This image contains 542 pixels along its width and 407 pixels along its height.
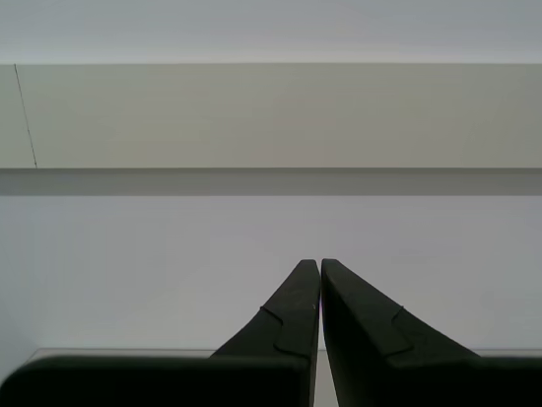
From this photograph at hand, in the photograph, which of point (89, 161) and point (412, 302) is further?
point (412, 302)

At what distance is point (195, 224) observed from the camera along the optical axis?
0.552 m

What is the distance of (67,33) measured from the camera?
1.420 ft

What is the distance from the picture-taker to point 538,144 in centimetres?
46.6

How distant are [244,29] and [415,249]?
372 mm

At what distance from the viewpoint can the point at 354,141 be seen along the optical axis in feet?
1.515

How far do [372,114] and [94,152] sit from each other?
33.3 centimetres

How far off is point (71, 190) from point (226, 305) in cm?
27.2

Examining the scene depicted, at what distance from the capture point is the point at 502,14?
0.432 m

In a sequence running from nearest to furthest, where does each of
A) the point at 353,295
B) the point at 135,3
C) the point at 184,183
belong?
the point at 353,295 < the point at 135,3 < the point at 184,183

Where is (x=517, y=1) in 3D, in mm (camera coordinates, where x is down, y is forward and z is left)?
(-227, 429, -278)

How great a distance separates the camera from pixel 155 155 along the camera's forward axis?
0.467m

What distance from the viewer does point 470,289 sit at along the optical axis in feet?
1.868

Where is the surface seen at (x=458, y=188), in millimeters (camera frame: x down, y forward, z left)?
(-21, 534, -263)

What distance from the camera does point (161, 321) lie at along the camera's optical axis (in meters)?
0.588

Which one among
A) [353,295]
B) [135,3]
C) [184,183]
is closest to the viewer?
[353,295]

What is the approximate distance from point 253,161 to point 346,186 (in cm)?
14.3

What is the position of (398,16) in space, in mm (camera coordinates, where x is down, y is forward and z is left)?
(-210, 432, -143)

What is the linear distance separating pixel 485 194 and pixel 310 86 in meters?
0.300

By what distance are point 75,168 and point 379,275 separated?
43.4 cm

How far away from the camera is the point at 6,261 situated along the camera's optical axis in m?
0.565

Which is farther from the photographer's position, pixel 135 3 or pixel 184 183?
pixel 184 183

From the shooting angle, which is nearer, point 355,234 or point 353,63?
point 353,63
